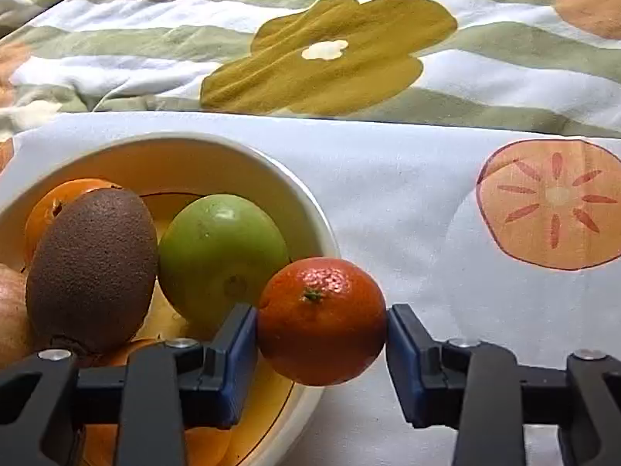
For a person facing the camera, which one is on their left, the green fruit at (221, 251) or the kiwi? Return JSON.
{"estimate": "the green fruit"}

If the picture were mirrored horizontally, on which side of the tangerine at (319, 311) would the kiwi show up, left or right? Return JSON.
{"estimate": "right"}

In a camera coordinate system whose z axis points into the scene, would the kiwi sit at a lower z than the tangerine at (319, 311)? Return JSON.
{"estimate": "no"}

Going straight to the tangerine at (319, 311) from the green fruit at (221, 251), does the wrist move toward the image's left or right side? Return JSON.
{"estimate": "right"}

